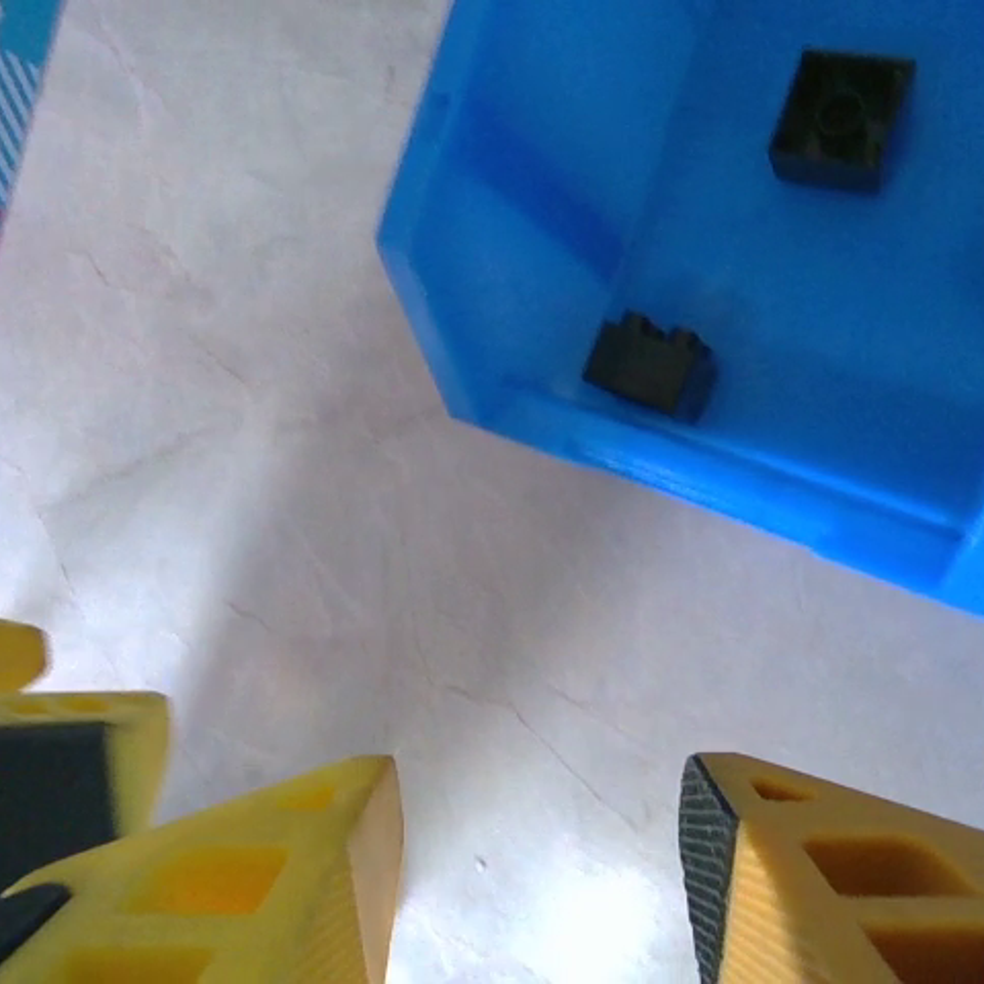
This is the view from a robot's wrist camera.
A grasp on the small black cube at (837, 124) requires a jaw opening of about 34 mm.
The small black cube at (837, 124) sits 232 mm from the camera.
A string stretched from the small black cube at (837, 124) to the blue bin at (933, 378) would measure 79 mm.
